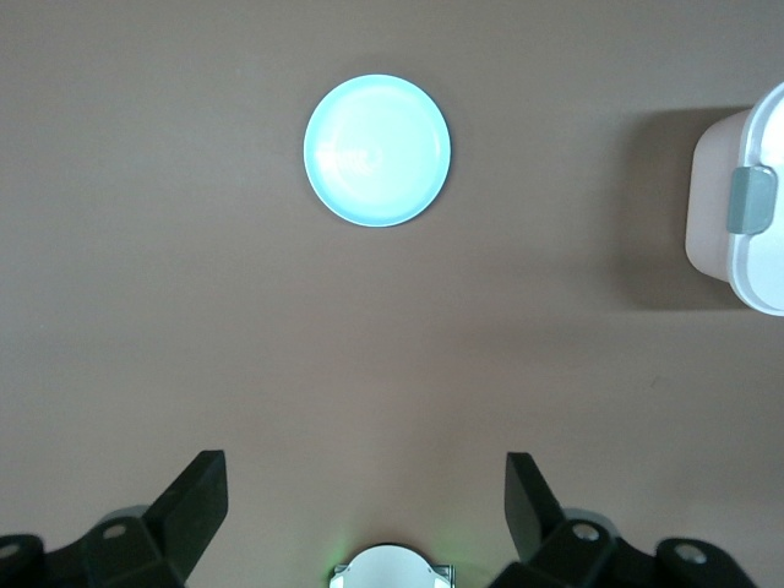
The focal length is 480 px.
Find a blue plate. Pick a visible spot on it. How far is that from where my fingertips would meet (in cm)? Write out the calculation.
Where the fingertips would meet: pixel (366, 478), depth: about 16.4 cm
Blue plate: pixel (376, 135), depth: about 60.4 cm
Ahead = object depth - fingertip depth = 60.4 - 16.4 = 44.0 cm
Right of the fingertips: about -1.4 cm
Down from the fingertips: about -27.1 cm
Straight-line distance = sqrt(ahead^2 + right^2 + down^2) = sqrt(44.0^2 + (-1.4)^2 + (-27.1)^2) = 51.7 cm
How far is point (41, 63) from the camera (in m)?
0.610
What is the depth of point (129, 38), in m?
0.600
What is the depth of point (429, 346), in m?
0.667
